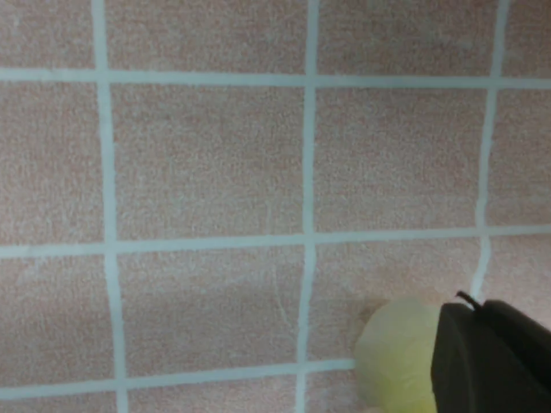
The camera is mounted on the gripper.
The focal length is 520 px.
> depth from camera for the surface at (464,362)
Tell me briefly.
It's roughly 4 inches from the lens.
> what depth is the surface at (434,368) at
Tell me briefly.
Roughly 5 inches from the viewpoint.
> whether the surface at (190,62) is farther from the viewer than the surface at (513,246)
no
> Tell me the distance from the viewpoint to the surface at (384,217). Tell me briefly.
Looks like 5 inches.
> How far into the scene is the surface at (402,268), counting from the camera? Tell me briefly.
Roughly 6 inches.
